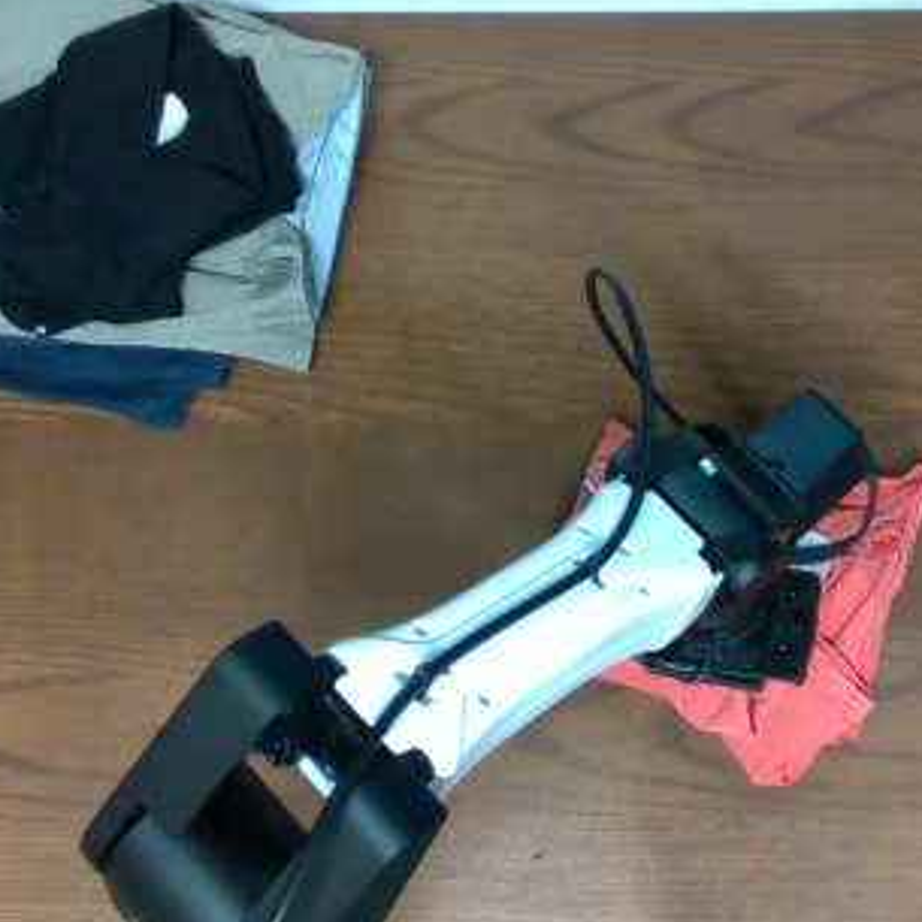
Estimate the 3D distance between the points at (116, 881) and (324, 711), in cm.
9.7
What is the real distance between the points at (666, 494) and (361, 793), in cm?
20.3
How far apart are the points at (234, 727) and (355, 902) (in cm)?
6.9
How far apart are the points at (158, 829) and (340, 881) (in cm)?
7.6
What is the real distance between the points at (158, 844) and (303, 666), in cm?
8.2
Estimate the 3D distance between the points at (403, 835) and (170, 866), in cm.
9.3
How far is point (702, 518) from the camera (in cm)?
58.1
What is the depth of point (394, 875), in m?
0.444
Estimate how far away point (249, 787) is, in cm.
49.2
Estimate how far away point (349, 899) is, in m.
0.436
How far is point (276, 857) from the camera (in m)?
0.475
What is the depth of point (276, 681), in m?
0.449
